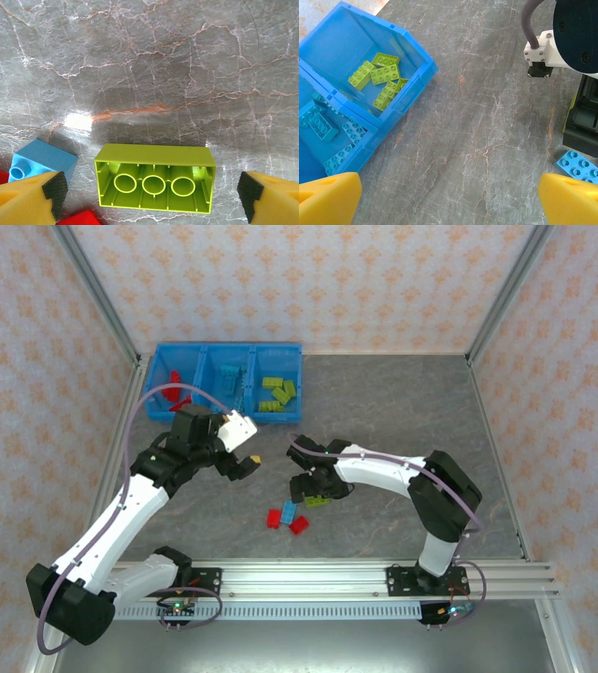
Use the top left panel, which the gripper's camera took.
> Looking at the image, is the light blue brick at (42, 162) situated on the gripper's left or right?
left
